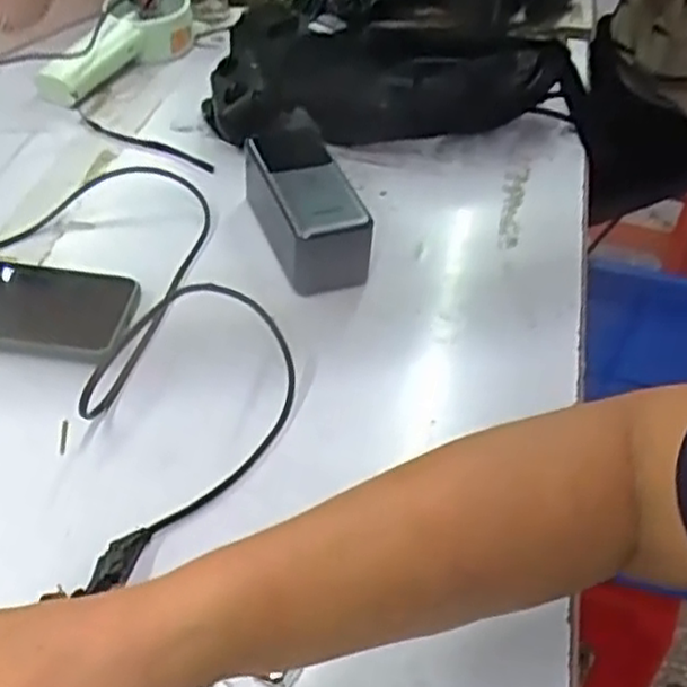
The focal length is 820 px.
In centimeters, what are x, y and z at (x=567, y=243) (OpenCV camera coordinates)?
(16.0, -7.0, 61.9)

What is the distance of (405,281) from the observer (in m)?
0.568

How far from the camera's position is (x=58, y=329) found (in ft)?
1.721

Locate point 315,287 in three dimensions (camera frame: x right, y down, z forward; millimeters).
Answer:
(-20, -36, 550)

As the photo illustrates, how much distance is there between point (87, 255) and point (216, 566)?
0.372 m

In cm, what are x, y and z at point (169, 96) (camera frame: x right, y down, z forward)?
(-15.3, -21.3, 73.4)

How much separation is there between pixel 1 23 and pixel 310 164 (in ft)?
1.299

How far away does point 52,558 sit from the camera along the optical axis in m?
0.400

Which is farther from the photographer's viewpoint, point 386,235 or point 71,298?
point 386,235

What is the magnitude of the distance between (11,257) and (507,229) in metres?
0.357

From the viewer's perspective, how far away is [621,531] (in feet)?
1.054

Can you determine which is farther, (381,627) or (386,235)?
(386,235)

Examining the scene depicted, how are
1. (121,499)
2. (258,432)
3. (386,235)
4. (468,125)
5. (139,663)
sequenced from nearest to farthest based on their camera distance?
(139,663)
(121,499)
(258,432)
(386,235)
(468,125)

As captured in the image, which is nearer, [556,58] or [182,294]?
[182,294]

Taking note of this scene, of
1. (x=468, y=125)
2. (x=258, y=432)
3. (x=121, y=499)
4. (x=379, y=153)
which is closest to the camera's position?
(x=121, y=499)

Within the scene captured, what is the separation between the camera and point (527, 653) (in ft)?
1.239

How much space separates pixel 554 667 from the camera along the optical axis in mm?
374

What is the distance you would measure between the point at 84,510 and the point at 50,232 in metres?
0.247

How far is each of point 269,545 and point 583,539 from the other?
12.6cm

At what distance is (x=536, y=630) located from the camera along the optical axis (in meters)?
0.385

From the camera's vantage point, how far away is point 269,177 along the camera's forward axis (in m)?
0.569

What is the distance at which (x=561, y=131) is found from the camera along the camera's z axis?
750 mm

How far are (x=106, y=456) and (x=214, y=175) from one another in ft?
0.925
